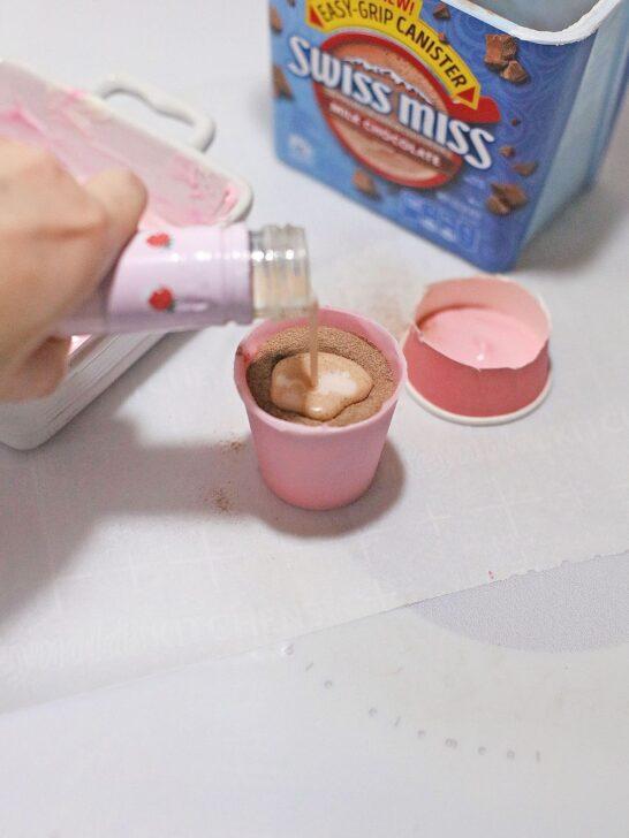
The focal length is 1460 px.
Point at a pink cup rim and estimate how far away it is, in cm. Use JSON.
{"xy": [317, 428], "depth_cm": 62.4}
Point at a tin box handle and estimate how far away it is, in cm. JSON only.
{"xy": [161, 106], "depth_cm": 77.6}
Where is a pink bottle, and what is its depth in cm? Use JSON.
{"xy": [201, 282], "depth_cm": 57.4}
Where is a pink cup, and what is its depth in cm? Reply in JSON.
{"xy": [323, 447], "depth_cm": 63.4}
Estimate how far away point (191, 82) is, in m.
0.879
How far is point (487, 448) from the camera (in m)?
0.717
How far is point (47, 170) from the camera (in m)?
0.564
